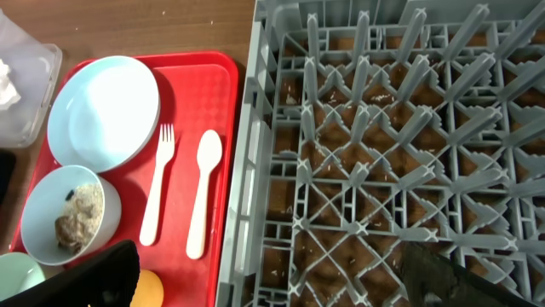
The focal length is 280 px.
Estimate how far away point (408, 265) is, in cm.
9.0
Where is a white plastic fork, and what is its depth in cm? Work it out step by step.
Location: (165, 148)
Edges: (146, 244), (169, 125)
Size in pixels = sqrt((169 - 146)^2 + (244 - 125)^2) = 121 px
Actual size: about 15.8 cm
Distance from the camera = focal length * actual size / size in pixels = 280 * 15.8 / 121 = 36.6 cm
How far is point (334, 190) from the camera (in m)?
0.31
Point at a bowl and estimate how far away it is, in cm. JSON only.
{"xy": [46, 201], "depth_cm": 35.5}
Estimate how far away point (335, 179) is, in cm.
31.4
